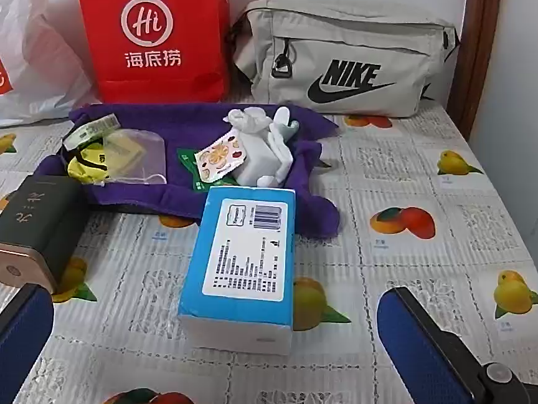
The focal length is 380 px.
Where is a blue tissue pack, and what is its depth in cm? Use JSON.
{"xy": [237, 303], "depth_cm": 28.5}
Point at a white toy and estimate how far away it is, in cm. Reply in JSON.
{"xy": [261, 134], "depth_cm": 48.0}
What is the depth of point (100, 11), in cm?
56.2
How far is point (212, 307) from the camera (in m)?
0.28
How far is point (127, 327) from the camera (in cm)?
33.5
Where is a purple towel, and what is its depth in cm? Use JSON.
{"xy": [192, 126], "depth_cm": 58.9}
